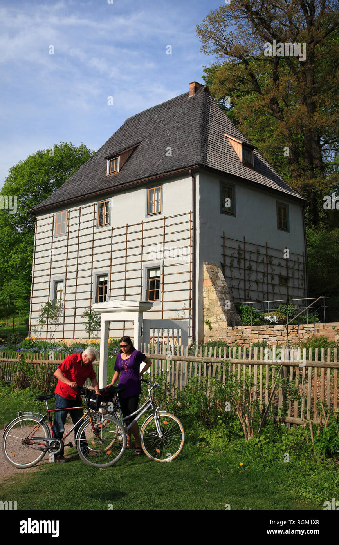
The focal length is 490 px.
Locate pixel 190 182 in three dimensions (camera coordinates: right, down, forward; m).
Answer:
(0.84, -3.58, 19.55)

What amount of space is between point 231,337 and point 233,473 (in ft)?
36.9

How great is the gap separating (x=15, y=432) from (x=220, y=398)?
3240 mm

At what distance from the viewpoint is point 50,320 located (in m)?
25.2

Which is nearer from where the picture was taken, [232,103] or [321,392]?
[321,392]

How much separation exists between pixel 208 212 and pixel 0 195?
25105mm

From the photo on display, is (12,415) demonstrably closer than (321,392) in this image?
No

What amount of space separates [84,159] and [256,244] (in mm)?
24067

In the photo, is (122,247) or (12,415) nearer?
(12,415)

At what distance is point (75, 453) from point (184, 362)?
8.73ft

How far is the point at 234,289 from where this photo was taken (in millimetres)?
20078

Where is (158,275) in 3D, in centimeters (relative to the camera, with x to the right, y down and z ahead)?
(-46, 12, 2034)

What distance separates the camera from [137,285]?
21.0 m

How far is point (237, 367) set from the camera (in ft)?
27.2

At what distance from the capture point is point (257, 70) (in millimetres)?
29719

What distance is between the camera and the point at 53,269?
2588cm

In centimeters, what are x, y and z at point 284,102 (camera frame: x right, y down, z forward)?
(690, -1015, 2920)

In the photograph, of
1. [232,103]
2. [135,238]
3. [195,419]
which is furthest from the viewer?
[232,103]

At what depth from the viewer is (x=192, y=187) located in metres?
19.4

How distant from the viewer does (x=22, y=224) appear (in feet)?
128

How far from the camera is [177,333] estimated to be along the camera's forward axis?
1144cm

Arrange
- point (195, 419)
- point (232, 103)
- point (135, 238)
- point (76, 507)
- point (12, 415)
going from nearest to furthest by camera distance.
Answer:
point (76, 507)
point (195, 419)
point (12, 415)
point (135, 238)
point (232, 103)

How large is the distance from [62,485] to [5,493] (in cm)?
66
